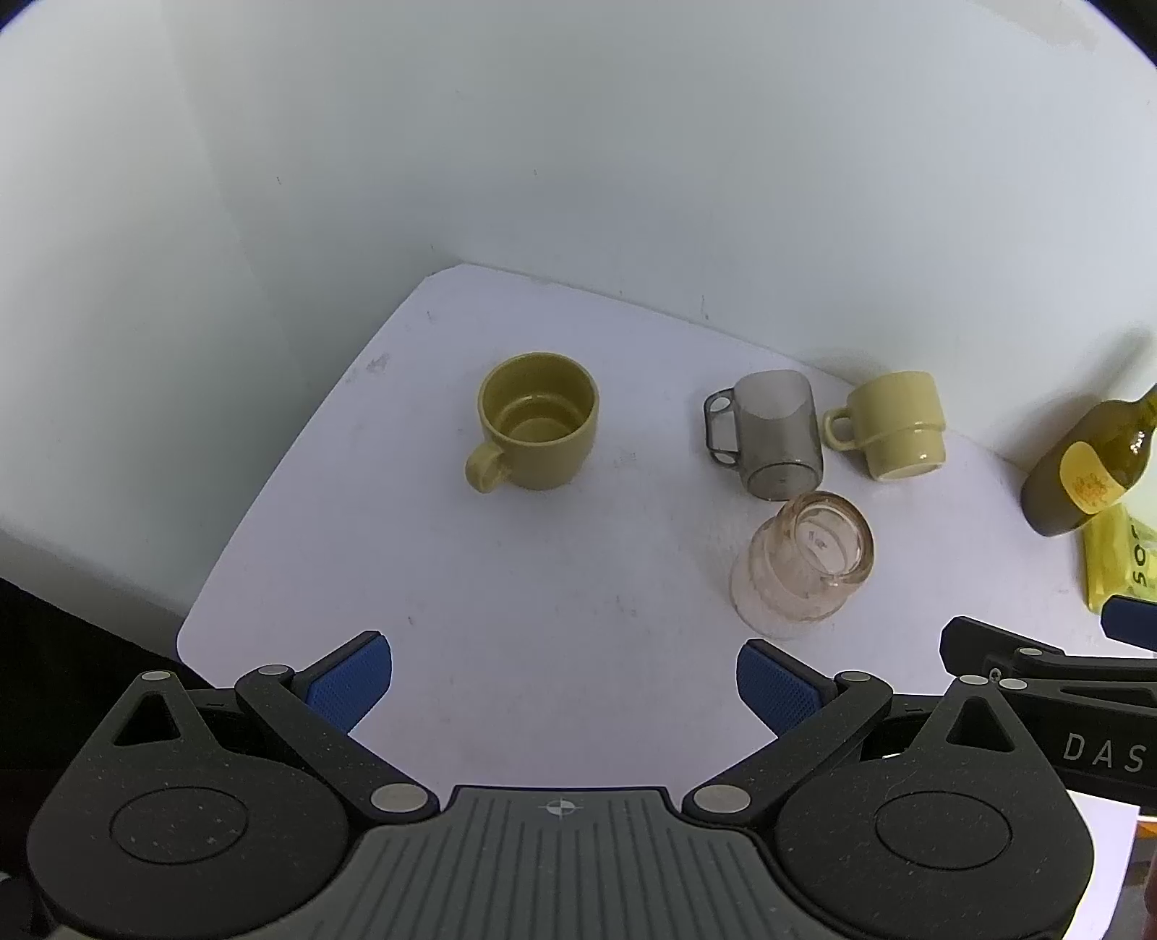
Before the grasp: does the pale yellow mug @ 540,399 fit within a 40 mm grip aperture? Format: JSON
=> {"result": false}
